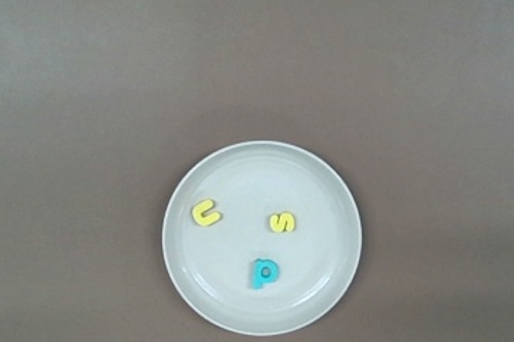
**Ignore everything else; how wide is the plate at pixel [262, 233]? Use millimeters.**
roughly 198 mm

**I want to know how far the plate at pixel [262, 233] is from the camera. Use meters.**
roughly 0.569 m

